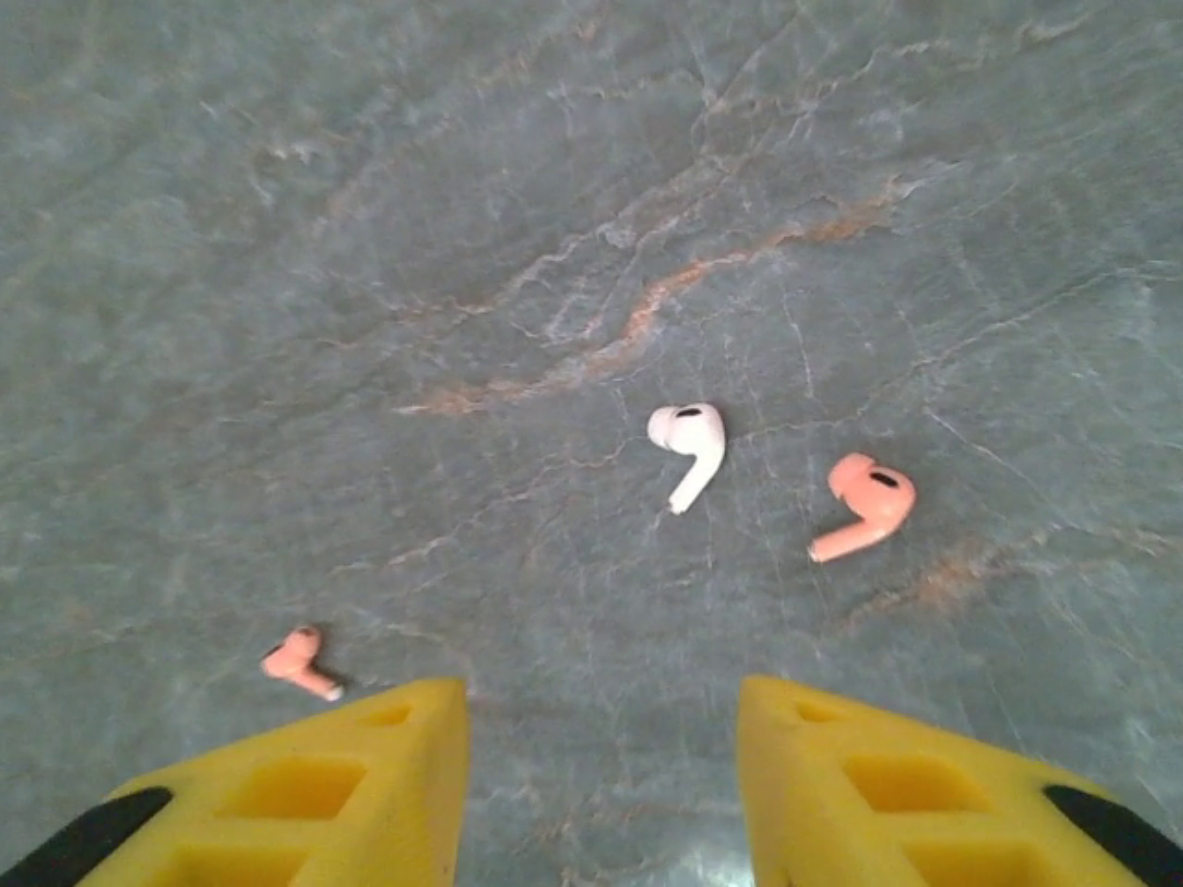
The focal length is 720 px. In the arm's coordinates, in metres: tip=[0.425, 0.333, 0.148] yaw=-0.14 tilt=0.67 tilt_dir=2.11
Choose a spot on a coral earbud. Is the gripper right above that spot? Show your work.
Coral earbud: at (858, 501)
Where the gripper would land: (796, 580)
Offset right in the image: about 0.018 m
Offset up in the image: about 0.023 m
Image right, in the arm's axes = (cos(yaw), sin(yaw)) = (cos(-0.14), sin(-0.14)) = (0.990, -0.140)
Image up, in the arm's axes = (-sin(yaw), cos(yaw)) = (0.140, 0.990)
Move = offset right * image right + offset up * image up = 0.018 * (0.990, -0.140) + 0.023 * (0.140, 0.990) = (0.021, 0.020) m
New position = tip + move = (0.425, 0.333) + (0.021, 0.020) = (0.446, 0.353) m
Distance to move = sqrt(0.021^2 + 0.020^2) = 0.029 m
Lined up (within 0.02 m)? 0.029 >= 0.02, so no
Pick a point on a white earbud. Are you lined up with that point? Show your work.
White earbud: at (686, 444)
Where the gripper would land: (796, 580)
Offset right in the image: about -0.029 m
Offset up in the image: about 0.039 m
Image right, in the arm's axes = (cos(yaw), sin(yaw)) = (cos(-0.14), sin(-0.14)) = (0.990, -0.140)
Image up, in the arm's axes = (-sin(yaw), cos(yaw)) = (0.140, 0.990)
Move = offset right * image right + offset up * image up = -0.029 * (0.990, -0.140) + 0.039 * (0.140, 0.990) = (-0.023, 0.043) m
New position = tip + move = (0.425, 0.333) + (-0.023, 0.043) = (0.402, 0.376) m
Distance to move = sqrt((-0.023)^2 + 0.043^2) = 0.049 m
Lined up (within 0.02 m)? 0.049 >= 0.02, so no
